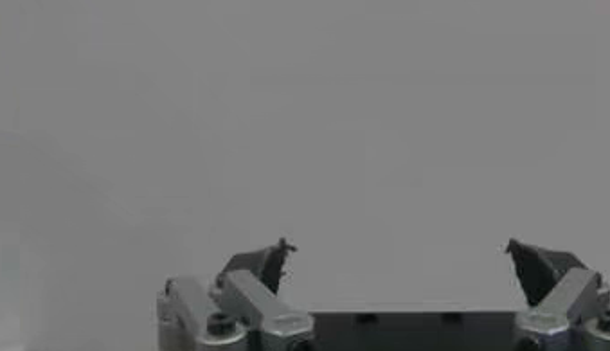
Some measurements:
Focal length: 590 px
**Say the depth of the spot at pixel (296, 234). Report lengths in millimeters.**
676 mm

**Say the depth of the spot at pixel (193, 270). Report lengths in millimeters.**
697 mm

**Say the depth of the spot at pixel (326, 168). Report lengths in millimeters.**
656 mm

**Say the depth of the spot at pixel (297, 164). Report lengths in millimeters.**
659 mm

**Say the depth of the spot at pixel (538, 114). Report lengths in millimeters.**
618 mm

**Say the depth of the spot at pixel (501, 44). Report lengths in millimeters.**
607 mm

